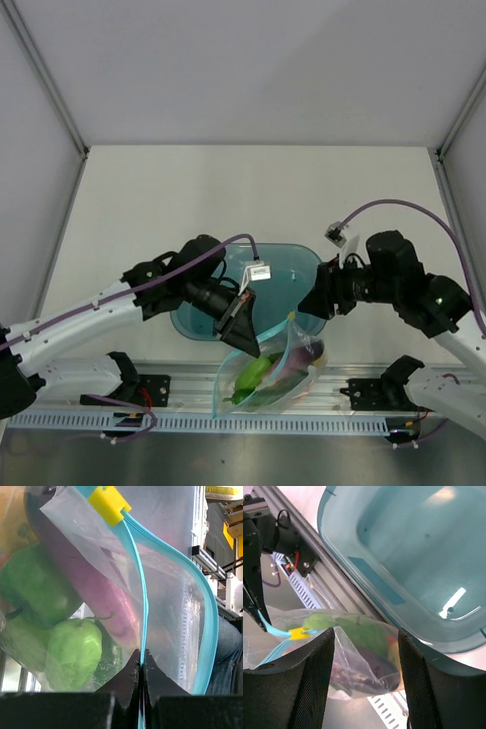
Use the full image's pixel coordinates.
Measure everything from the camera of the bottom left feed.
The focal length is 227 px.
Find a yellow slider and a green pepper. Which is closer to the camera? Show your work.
Yellow slider: at (107, 503), depth ≈ 10.3 cm
Green pepper: at (31, 591), depth ≈ 18.0 cm
Compare the depths: 10.3 < 18.0
Closer to the camera: yellow slider
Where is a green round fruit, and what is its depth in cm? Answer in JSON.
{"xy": [72, 651], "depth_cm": 17.8}
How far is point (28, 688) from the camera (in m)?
0.304
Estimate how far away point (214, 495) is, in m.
1.400
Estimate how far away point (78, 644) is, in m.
0.176
